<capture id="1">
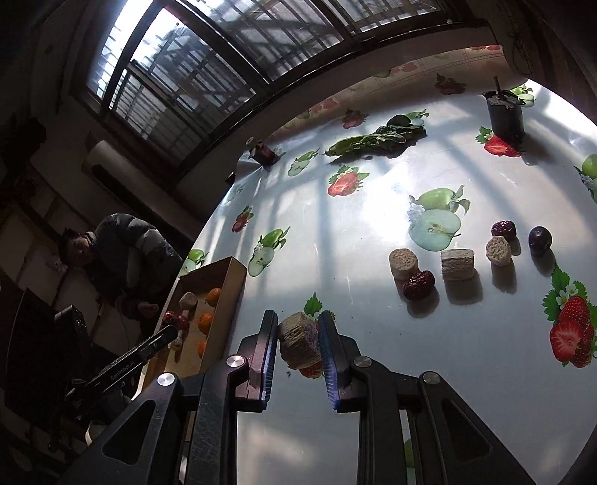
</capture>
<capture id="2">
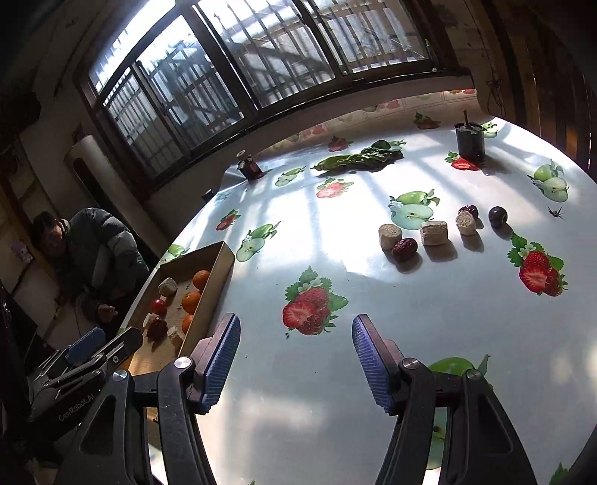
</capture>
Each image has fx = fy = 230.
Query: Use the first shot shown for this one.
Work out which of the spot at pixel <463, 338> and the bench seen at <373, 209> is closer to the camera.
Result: spot at pixel <463, 338>
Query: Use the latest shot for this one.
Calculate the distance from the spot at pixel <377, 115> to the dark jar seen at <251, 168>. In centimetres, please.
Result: 42
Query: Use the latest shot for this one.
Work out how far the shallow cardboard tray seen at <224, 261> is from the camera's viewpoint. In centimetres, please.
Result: 36
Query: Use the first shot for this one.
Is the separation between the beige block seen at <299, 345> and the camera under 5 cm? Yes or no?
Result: no
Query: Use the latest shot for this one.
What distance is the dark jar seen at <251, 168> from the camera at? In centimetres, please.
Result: 68
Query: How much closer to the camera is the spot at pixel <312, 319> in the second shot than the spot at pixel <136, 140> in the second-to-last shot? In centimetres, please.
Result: 132
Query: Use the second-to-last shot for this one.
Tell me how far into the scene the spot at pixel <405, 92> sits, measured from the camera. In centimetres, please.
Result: 39
